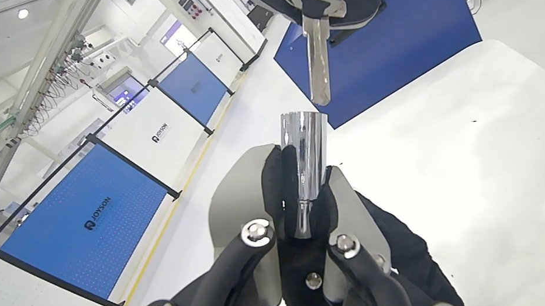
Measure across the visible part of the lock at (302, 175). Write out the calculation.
Real size ≈ 5.1 cm
Opposite edges: (301, 237), (304, 111)
Apparent size = √((304 - 301)² + (237 - 111)²) = 126 px
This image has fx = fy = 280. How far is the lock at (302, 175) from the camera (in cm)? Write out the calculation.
Depth = focal length · real size / apparent size = 280 · 5.1 / 126 = 11.3 cm
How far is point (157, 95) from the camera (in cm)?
393.7
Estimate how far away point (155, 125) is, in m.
3.718
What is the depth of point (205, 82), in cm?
492.9
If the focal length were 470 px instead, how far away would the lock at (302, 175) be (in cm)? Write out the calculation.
Depth = focal length · real size / apparent size = 470 · 5.1 / 126 = 19.0 cm
